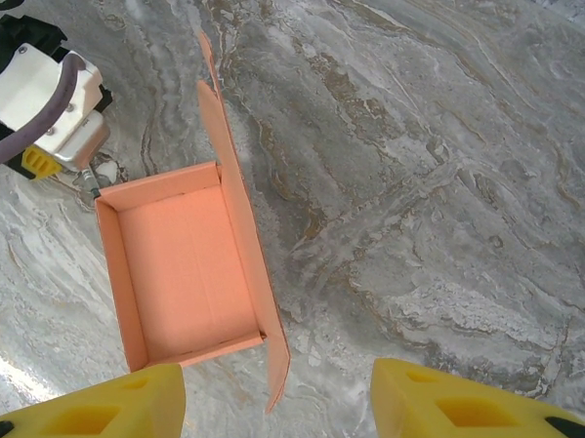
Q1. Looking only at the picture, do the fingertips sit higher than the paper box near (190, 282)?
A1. no

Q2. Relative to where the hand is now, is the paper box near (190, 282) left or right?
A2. left

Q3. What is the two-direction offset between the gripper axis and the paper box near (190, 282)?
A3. left 7.4 centimetres, down 11.2 centimetres

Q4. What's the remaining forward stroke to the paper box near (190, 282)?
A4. 22.1 centimetres

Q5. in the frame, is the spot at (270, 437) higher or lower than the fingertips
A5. lower

